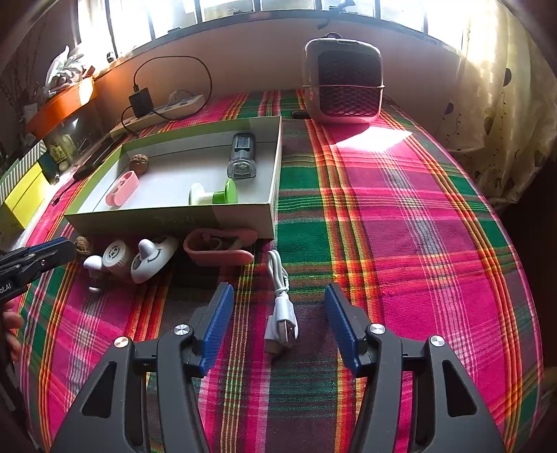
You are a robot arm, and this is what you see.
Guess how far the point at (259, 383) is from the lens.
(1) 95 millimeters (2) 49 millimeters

1

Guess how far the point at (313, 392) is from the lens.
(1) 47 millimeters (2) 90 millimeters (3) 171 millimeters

2

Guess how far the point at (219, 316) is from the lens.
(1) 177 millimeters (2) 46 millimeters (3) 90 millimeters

3

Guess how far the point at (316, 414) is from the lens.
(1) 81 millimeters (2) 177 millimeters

1

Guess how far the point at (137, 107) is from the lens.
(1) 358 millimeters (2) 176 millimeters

1

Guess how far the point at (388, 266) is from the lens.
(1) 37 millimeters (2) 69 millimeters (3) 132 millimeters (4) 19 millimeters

3

